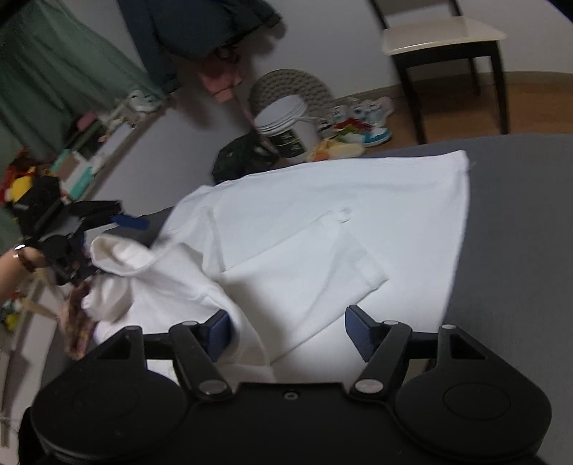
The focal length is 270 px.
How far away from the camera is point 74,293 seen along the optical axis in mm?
418

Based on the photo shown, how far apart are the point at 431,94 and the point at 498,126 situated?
0.431 meters

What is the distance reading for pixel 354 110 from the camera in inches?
44.72

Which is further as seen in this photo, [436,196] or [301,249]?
[301,249]

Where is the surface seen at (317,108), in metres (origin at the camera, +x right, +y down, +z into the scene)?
(0.139, -0.766, 1.307)

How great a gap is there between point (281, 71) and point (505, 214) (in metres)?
1.461

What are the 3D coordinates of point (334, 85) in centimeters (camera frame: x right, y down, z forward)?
(23.5, -90.2, 125.8)

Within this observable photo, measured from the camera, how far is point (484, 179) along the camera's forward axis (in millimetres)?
177

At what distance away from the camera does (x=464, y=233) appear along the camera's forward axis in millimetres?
165

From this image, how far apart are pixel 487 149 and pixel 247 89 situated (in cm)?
155.0

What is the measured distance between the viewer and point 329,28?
0.968 meters

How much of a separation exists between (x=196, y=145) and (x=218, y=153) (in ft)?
0.483

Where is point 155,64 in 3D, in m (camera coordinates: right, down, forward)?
(-0.548, -0.742, 0.777)

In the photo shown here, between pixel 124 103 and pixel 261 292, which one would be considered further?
pixel 124 103

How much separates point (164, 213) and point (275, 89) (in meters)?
1.199

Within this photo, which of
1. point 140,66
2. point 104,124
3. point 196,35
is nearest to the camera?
point 196,35

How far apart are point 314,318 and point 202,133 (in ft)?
4.634

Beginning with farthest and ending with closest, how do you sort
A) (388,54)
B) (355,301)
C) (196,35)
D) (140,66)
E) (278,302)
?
(140,66), (196,35), (388,54), (278,302), (355,301)

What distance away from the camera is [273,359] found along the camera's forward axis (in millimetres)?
187

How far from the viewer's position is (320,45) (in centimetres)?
106.6

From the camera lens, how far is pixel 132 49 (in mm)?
880

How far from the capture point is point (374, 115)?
3.550 feet

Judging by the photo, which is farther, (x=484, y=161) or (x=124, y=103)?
(x=124, y=103)
